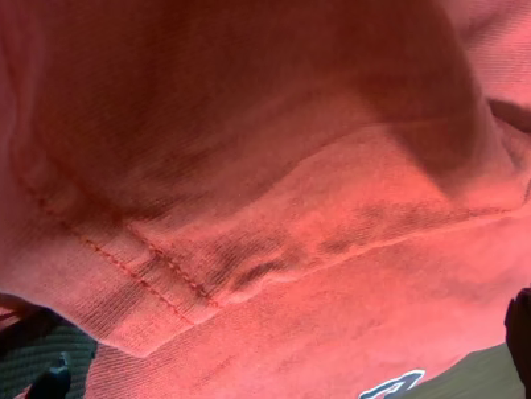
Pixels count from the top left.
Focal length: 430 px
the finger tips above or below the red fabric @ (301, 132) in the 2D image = below
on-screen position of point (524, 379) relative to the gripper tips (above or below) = below
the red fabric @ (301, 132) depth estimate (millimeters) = 93
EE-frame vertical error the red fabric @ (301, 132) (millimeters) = 37 up
